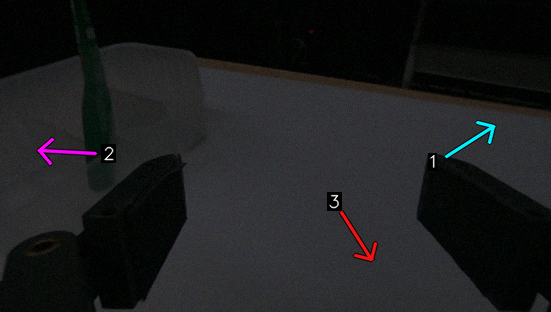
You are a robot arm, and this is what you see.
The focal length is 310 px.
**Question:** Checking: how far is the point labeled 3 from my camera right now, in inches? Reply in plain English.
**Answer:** 8.4 inches, roughly.

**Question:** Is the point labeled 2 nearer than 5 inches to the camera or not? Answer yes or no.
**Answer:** No

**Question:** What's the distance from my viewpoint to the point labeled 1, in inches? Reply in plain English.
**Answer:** 13.3 inches or so.

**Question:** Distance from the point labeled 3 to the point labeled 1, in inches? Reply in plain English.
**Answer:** They're about 9.4 inches apart.

